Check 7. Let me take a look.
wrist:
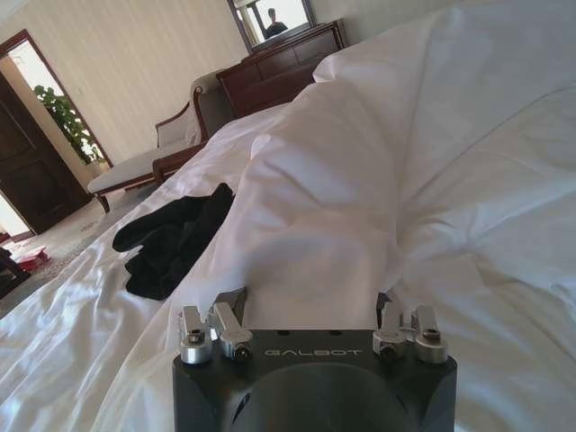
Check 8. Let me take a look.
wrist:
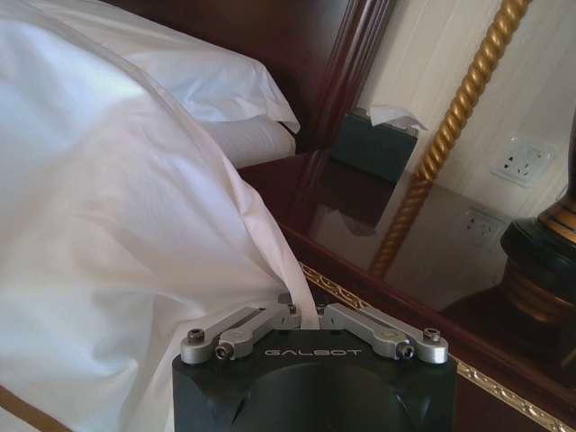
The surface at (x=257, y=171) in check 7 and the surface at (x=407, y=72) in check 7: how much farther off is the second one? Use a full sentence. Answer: The difference in camera distance, the surface at (x=407, y=72) in check 7 minus the surface at (x=257, y=171) in check 7, is 0.164 metres.
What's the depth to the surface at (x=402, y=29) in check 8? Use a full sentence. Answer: The distance between the camera and the surface at (x=402, y=29) in check 8 comes out to 0.750 metres.
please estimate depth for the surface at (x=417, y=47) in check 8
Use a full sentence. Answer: Measured from the camera, the surface at (x=417, y=47) in check 8 is 0.744 metres away.
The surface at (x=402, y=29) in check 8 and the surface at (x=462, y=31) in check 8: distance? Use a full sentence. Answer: The Euclidean distance from the surface at (x=402, y=29) in check 8 to the surface at (x=462, y=31) in check 8 measures 0.120 metres.
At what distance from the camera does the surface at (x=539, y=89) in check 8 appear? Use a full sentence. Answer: The estimated depth of the surface at (x=539, y=89) in check 8 from the camera is 0.665 metres.
